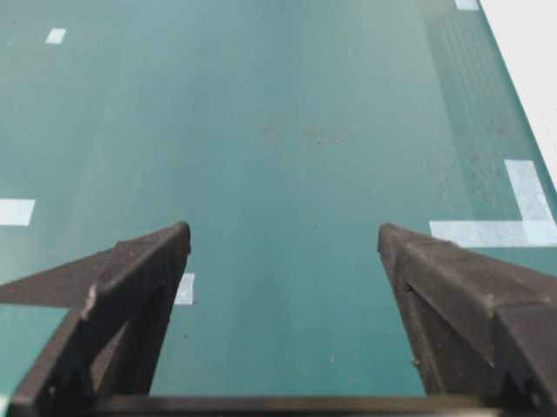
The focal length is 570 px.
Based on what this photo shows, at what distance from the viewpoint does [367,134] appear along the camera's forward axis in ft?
1.20

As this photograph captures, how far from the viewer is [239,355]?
268 mm

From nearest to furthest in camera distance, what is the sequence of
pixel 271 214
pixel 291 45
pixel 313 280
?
pixel 313 280, pixel 271 214, pixel 291 45

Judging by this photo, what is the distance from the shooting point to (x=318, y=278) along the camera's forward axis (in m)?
0.30

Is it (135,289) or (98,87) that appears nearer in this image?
(135,289)

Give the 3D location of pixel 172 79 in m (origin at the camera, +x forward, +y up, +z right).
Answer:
(0.392, 0.095, -0.071)

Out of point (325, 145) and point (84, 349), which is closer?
point (84, 349)

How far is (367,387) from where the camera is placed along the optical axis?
0.26 m

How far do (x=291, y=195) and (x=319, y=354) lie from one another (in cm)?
9.9

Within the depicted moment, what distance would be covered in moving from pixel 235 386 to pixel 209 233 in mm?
88

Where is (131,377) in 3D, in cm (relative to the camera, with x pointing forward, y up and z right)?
(11.8, -3.4, -3.0)

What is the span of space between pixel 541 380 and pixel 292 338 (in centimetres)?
20.1

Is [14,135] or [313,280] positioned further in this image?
[14,135]

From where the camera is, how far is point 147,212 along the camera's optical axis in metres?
0.32

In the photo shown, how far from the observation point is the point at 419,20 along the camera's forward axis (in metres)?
0.45

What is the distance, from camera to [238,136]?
0.36 meters

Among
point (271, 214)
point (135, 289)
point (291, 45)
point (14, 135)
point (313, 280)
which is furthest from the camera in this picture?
point (291, 45)

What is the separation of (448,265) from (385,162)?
244 millimetres

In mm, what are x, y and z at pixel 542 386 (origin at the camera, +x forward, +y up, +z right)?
(79, -24, 37)

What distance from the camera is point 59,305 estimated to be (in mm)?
89

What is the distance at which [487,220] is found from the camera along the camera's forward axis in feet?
1.07

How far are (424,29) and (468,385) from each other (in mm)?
380

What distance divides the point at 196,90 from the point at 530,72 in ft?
0.78
